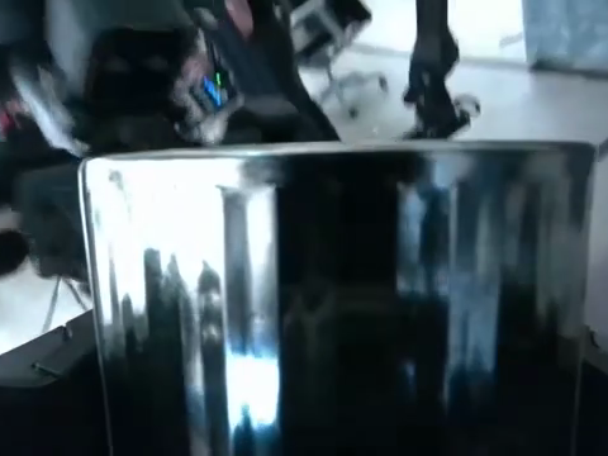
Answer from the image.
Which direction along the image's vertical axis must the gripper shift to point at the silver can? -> Shift up.
